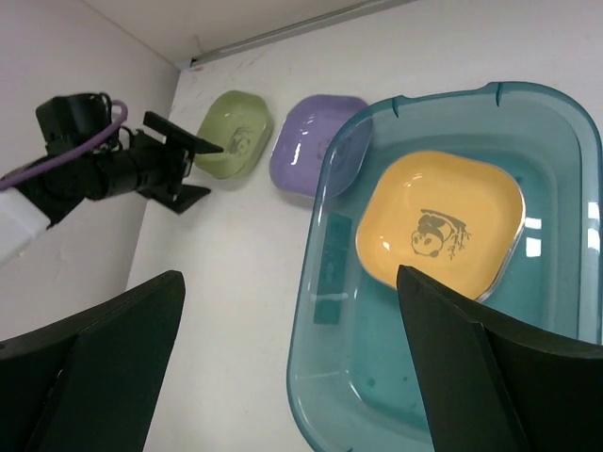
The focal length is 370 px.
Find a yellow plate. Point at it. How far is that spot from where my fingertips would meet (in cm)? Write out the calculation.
Where the fingertips would meet: pixel (290, 277), depth ≈ 14.9 cm
Yellow plate: pixel (445, 214), depth ≈ 37.5 cm
Ahead = object depth - fingertip depth = 37.5 - 14.9 = 22.6 cm
Right of the fingertips ≈ 14.8 cm
Down from the fingertips ≈ -3.4 cm
Straight-line distance = sqrt(ahead^2 + right^2 + down^2) = sqrt(22.6^2 + 14.8^2 + (-3.4)^2) = 27.2 cm
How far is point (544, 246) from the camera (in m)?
0.35
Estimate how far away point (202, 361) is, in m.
0.54
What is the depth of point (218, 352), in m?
0.53
